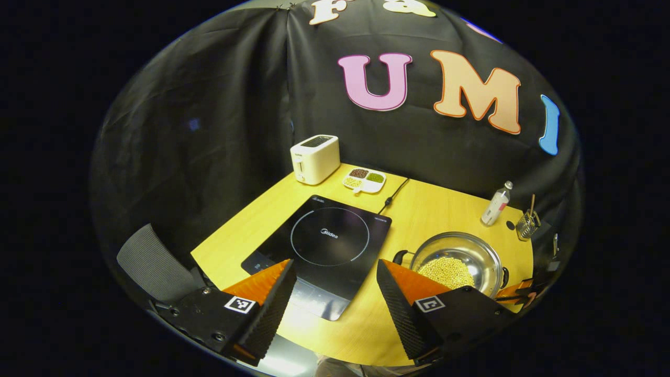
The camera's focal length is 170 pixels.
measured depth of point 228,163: 0.547 m
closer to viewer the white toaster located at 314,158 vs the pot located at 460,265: the pot
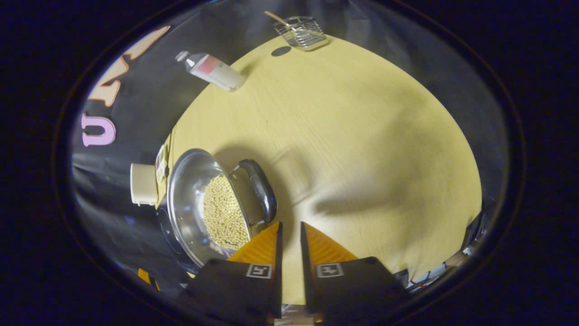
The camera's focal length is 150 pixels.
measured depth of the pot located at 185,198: 0.261 m
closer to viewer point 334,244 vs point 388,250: point 334,244
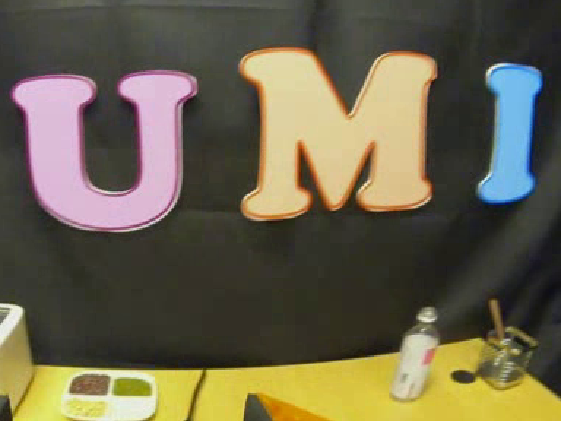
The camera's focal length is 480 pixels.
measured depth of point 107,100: 0.635 m
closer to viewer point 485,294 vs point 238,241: point 238,241
